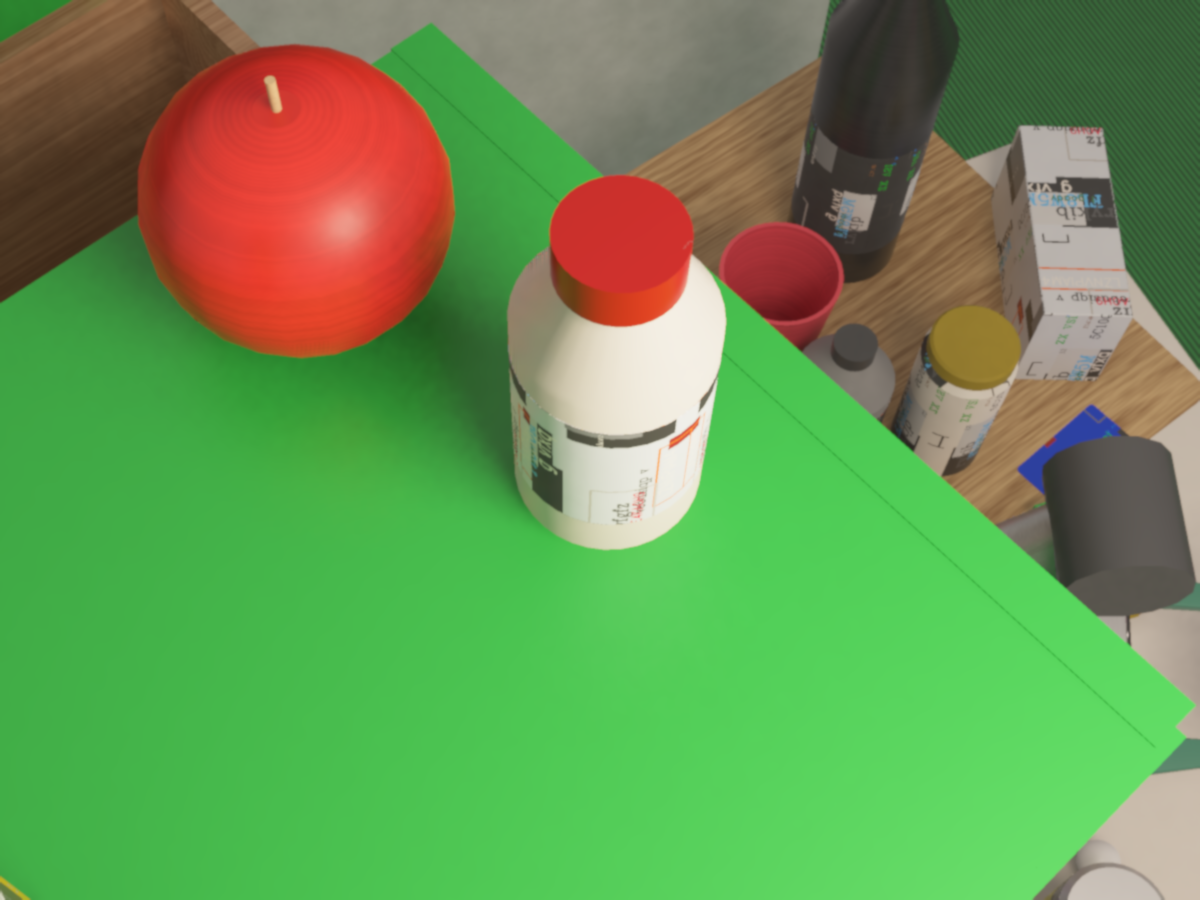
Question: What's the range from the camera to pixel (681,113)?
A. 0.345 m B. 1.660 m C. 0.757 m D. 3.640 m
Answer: B

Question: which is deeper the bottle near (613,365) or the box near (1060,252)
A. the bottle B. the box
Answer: B

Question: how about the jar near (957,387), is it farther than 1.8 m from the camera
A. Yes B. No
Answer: B

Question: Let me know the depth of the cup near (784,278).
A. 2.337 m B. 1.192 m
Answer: B

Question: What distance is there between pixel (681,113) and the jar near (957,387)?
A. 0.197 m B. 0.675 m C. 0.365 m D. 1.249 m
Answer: B

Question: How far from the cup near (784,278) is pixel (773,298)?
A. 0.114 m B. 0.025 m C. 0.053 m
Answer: B

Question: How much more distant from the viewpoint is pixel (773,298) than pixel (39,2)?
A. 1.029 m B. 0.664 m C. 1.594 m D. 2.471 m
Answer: B

